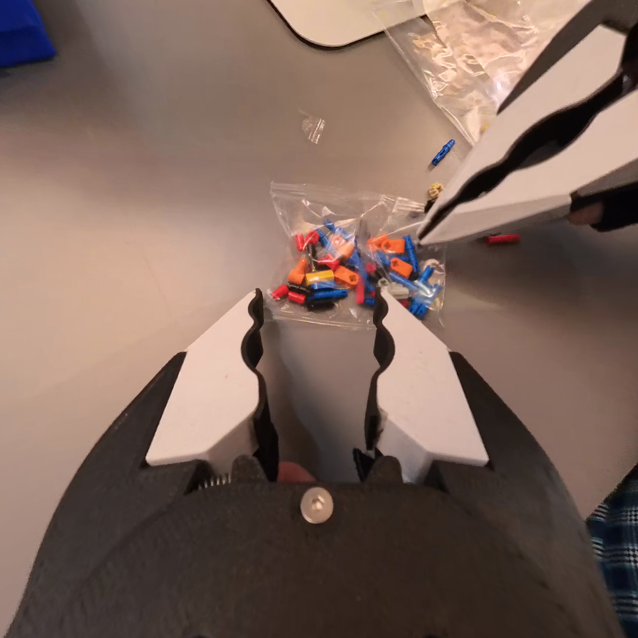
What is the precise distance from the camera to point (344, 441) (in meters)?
0.144

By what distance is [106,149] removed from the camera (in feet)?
0.535

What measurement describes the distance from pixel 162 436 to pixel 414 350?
0.254 feet

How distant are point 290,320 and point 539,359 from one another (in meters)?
0.160

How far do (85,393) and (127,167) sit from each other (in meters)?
0.132

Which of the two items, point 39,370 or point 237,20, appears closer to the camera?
point 39,370

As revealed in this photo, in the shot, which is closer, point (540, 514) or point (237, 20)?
point (540, 514)

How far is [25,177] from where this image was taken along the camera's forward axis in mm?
153

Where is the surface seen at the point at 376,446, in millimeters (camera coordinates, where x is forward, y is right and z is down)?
(75, 16, 36)

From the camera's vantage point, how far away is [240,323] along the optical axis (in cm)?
10.5

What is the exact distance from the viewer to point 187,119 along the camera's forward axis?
175 mm

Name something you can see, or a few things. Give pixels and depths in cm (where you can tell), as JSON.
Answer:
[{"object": "grey table", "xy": [155, 207], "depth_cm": 15.9}, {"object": "loose blue pin", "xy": [442, 152], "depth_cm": 19.1}, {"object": "large crumpled clear bag", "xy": [483, 58]}, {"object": "red pin", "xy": [502, 239]}]

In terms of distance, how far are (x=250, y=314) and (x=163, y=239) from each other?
87mm

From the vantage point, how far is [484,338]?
16.9 centimetres

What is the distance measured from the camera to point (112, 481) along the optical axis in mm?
56

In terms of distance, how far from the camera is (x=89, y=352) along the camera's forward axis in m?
0.138

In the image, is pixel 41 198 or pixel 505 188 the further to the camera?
pixel 41 198

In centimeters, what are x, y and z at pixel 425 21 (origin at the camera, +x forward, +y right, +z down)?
(22.5, 9.0, -25.1)
